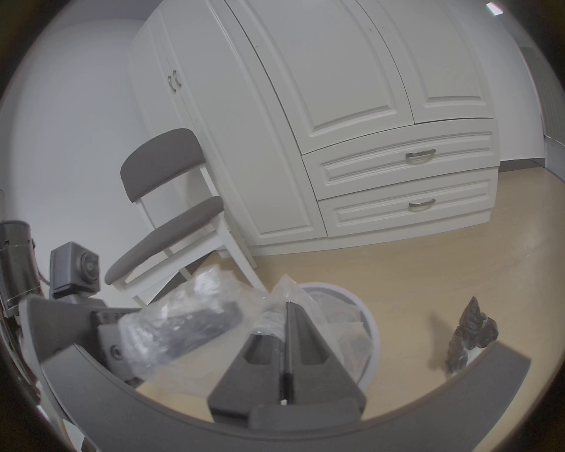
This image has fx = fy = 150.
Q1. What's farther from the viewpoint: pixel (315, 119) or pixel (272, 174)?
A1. Pixel (272, 174)

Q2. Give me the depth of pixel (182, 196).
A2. 83.5 cm

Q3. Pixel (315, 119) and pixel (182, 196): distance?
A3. 85.9 cm

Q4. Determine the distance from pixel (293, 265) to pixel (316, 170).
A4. 43.9 cm

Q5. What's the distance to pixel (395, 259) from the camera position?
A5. 49.3 cm

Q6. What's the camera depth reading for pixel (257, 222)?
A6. 75.1 cm

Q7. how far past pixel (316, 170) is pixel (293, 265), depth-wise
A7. 19.6 cm

